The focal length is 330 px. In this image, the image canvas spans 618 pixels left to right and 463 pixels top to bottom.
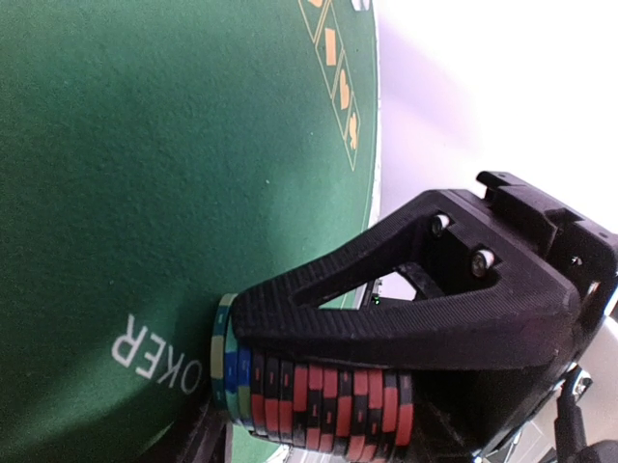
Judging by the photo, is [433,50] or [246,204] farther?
[433,50]

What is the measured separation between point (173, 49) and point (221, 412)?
0.293 feet

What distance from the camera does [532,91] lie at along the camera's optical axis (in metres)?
0.422

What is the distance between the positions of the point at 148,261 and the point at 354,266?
5.6 centimetres

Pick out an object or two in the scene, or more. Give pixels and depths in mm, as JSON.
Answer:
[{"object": "green mat", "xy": [146, 145], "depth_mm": 63}]

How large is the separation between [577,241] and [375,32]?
38.6 cm

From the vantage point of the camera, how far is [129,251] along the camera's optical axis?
0.062 m

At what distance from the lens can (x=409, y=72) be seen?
476 millimetres

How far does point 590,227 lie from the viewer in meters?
0.067

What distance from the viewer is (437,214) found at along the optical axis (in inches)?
4.04

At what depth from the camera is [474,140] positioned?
49.3cm

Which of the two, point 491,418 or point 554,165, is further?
point 554,165

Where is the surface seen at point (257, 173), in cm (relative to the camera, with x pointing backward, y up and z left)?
(-11.4, 1.9, 1.7)

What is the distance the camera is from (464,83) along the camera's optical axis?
45.7 centimetres

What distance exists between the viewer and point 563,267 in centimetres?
7.2

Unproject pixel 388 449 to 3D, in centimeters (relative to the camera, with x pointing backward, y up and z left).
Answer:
(-6.3, -5.2, -1.9)

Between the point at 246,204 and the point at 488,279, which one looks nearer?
the point at 488,279

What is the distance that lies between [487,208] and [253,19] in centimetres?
10.4
